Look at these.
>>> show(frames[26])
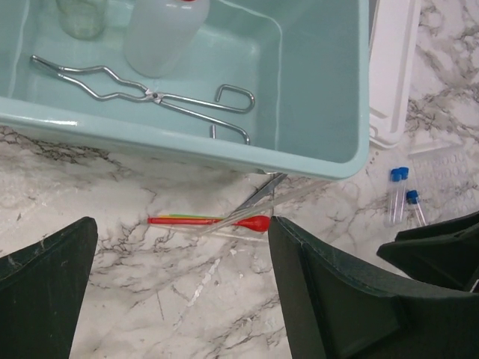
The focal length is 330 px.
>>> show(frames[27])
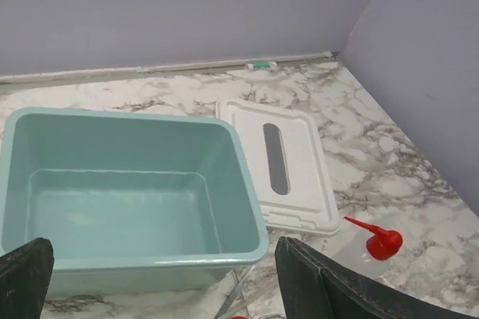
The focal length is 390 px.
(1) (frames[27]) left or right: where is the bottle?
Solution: Right.
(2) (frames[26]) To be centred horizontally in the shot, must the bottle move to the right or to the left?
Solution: Right.
